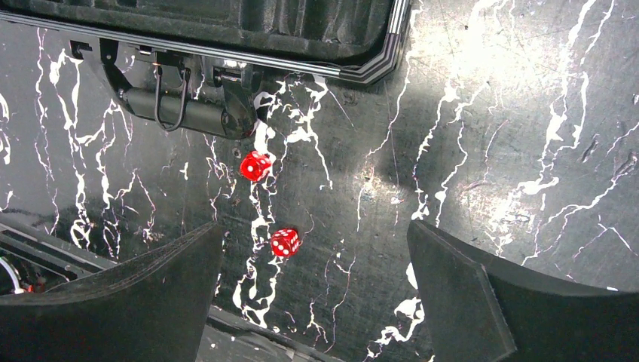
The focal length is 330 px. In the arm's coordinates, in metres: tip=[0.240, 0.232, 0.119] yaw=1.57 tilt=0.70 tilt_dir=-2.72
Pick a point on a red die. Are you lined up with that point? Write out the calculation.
Red die: at (285, 239)
Where the gripper would land if lowered vertically: (353, 175)
Error right in the picture ≈ -0.050 m
Error up in the picture ≈ -0.051 m
Picture right, in the arm's axes = (cos(yaw), sin(yaw)) = (cos(1.57), sin(1.57)) = (0.001, 1.000)
Picture up, in the arm's axes = (-sin(yaw), cos(yaw)) = (-1.000, 0.001)
Move = error right × picture right + error up × picture up = -0.050 × (0.001, 1.000) + (-0.051) × (-1.000, 0.001) = (0.051, -0.050) m
Target = tip + move = (0.240, 0.232) + (0.051, -0.050) = (0.291, 0.182) m
Length of the move = √(0.051² + (-0.050)²) = 0.071 m
Lined up (within 0.02 m)? 0.071 ≥ 0.02, so no
